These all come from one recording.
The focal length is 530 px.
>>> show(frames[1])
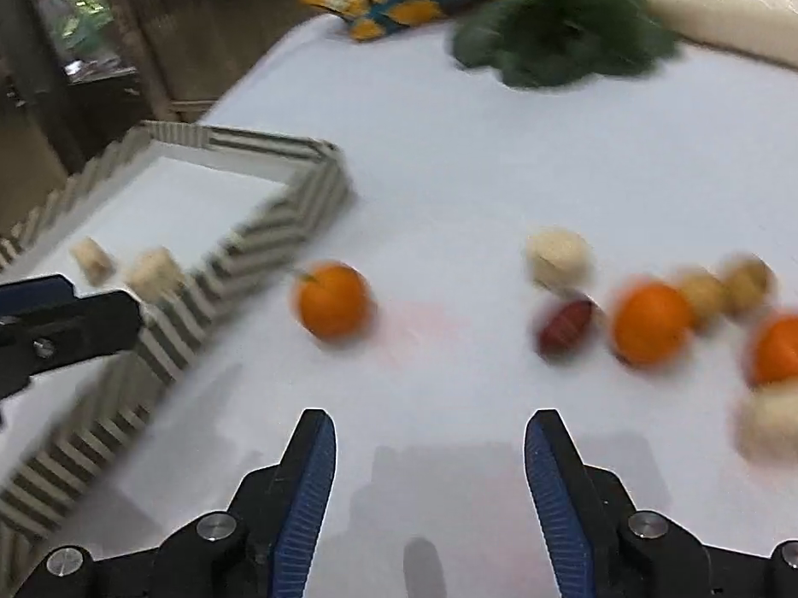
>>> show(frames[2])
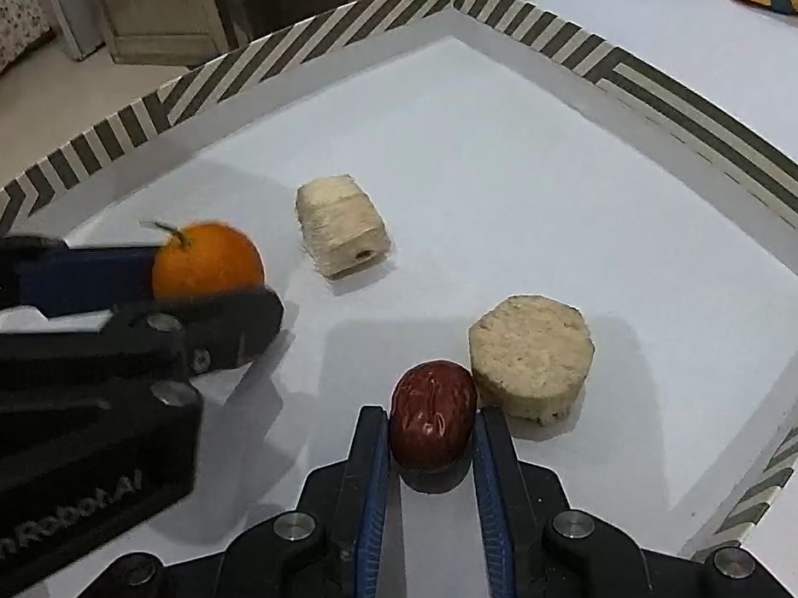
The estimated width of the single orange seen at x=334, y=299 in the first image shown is 3.2 centimeters.
